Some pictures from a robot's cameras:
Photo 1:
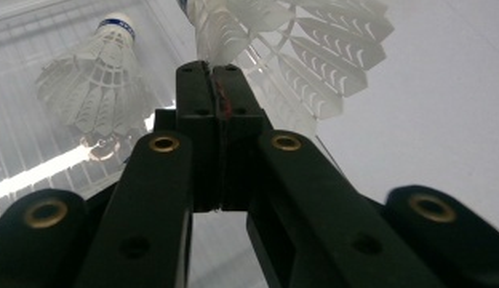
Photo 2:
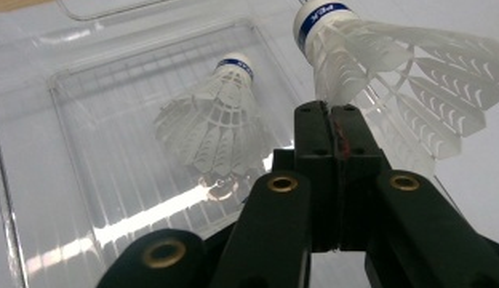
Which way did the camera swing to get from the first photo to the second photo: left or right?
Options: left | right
left
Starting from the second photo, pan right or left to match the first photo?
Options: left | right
right
